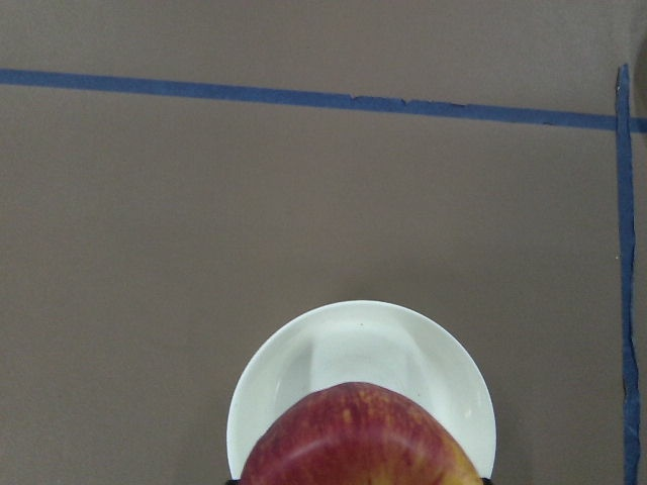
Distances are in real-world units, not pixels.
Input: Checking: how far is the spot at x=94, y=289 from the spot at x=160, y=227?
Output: 5 centimetres.
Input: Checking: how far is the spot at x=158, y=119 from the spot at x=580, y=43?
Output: 27 centimetres.
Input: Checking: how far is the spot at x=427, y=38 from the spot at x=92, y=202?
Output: 23 centimetres.
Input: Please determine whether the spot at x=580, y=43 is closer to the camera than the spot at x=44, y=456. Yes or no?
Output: No.
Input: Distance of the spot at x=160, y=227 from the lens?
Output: 27 centimetres.
